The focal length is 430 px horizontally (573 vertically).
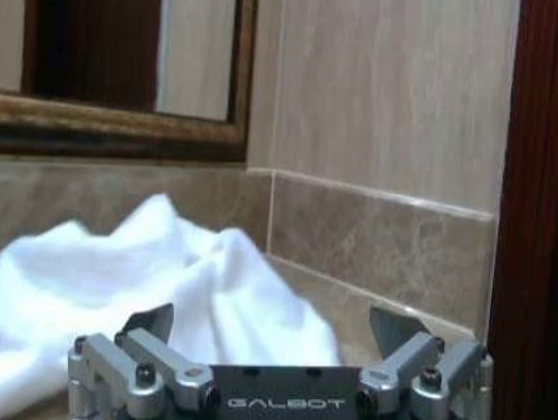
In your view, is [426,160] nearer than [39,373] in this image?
No

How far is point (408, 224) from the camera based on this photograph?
0.581 meters

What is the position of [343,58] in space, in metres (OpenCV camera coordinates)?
(0.097, -0.176, 0.658)

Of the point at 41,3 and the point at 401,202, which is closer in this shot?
the point at 401,202

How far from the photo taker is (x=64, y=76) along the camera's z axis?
1335 millimetres

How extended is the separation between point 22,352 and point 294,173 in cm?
48.1

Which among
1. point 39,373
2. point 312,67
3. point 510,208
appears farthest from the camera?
point 312,67

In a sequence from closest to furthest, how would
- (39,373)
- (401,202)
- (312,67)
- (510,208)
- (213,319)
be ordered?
(39,373) → (213,319) → (510,208) → (401,202) → (312,67)

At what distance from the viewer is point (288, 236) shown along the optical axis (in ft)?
2.293

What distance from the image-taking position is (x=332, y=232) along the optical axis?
64.9cm

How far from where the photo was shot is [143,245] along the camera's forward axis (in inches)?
16.55

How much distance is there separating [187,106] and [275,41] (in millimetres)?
237

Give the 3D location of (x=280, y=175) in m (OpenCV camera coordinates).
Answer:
(0.000, -0.043, 0.715)

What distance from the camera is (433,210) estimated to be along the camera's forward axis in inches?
22.23

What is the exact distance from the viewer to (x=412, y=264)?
0.577 meters

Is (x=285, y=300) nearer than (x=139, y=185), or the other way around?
(x=285, y=300)

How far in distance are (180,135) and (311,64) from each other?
0.820 feet

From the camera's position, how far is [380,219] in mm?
604

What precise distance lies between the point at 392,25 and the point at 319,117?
0.149 metres

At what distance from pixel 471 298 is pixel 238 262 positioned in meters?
0.298

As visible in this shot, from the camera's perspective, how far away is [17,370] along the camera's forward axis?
0.901 ft

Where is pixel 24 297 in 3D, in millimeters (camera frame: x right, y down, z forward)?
(-200, 52, 324)

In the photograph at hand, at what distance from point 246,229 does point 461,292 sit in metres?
0.315
